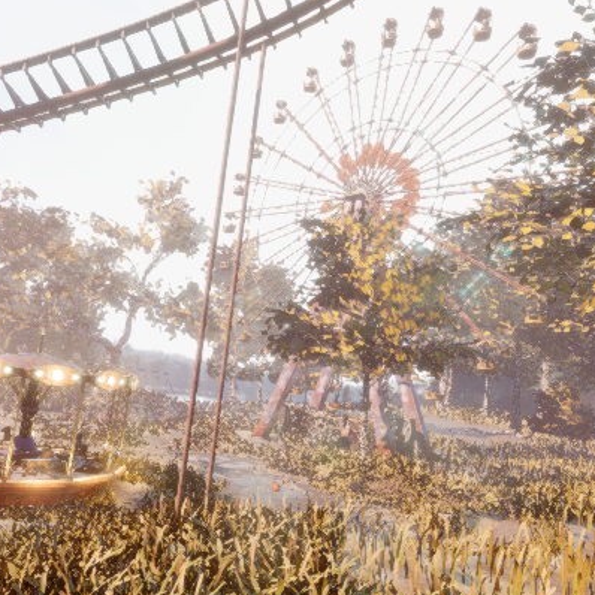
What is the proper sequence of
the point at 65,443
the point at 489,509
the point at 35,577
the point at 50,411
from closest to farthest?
the point at 35,577 → the point at 489,509 → the point at 65,443 → the point at 50,411

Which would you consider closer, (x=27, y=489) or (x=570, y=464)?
(x=27, y=489)

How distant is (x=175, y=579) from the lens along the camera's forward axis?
7.29 meters

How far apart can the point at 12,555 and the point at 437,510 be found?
1935cm

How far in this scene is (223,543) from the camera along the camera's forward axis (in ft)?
33.5

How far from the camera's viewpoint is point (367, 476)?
100ft

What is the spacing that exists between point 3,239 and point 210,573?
5910 centimetres

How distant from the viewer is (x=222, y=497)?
2330 centimetres

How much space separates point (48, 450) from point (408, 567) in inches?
483

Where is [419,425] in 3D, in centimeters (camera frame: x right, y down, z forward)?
(1228, 1329, 4893)

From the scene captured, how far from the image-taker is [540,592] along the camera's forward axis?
366 inches

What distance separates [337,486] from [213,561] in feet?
75.4

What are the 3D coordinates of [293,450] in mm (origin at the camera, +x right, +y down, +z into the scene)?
(-446, 13747, 41566)

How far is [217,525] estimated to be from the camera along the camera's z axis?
36.7ft

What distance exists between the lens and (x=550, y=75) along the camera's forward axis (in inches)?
1186

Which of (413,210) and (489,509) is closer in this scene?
(489,509)

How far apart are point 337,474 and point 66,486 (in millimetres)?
19853

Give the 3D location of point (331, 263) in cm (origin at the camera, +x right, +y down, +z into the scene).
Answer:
(235, -230, 3581)

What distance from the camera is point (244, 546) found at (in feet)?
36.2

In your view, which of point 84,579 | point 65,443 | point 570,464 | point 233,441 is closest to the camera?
point 84,579

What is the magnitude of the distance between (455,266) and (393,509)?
57.9ft

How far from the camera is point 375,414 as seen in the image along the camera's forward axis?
43.3 m

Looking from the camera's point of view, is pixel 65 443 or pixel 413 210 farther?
pixel 413 210
